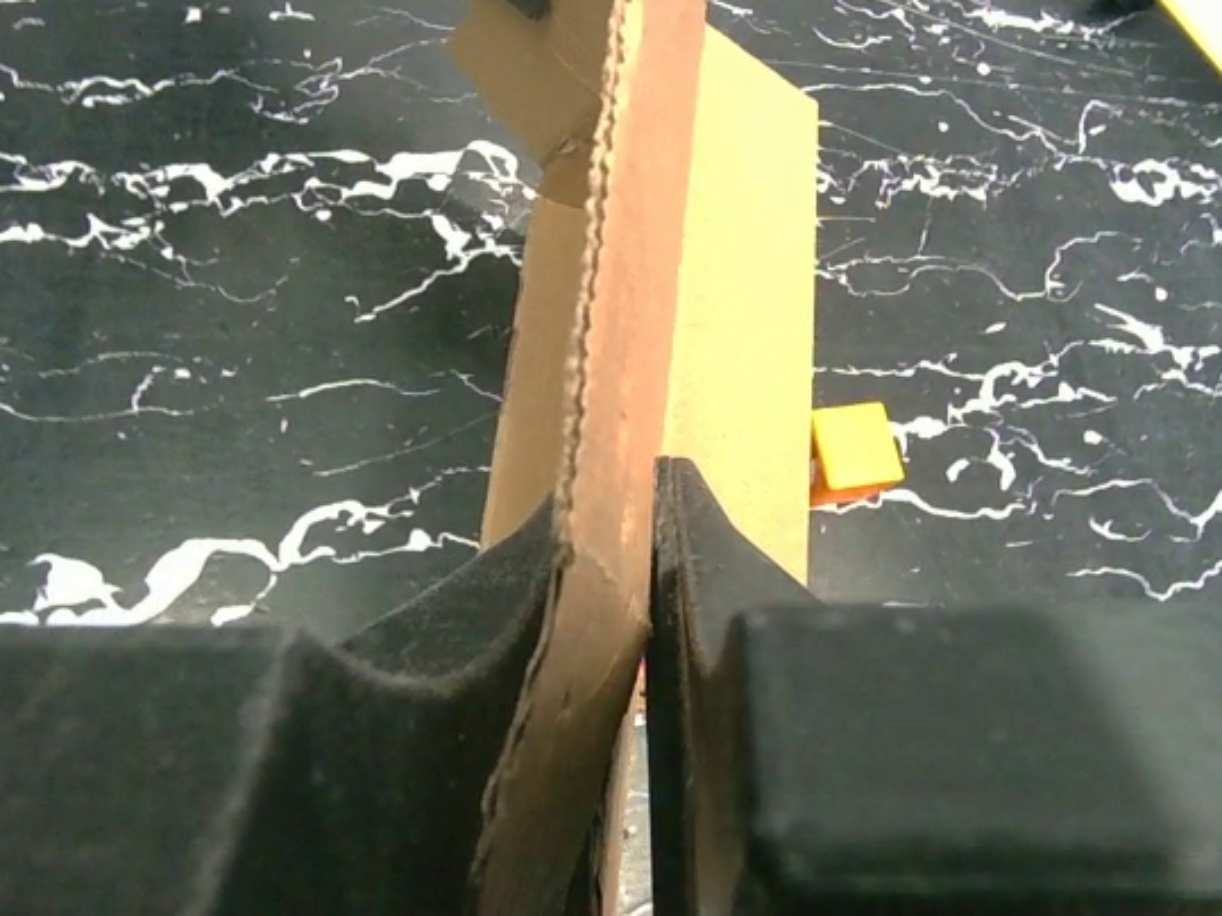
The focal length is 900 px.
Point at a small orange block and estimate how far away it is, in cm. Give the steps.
Location: (858, 463)
Endpoints: (847, 407), (859, 497)
Size in pixels = √((859 − 847)² + (497 − 407)²) = 91 px
True size ≈ 3.1 cm
Depth = focal length × true size ÷ size in pixels = 900 × 3.1 ÷ 91 = 30.7 cm
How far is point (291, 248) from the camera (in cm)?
30.9
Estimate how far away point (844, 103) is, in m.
0.40
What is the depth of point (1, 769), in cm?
3.4
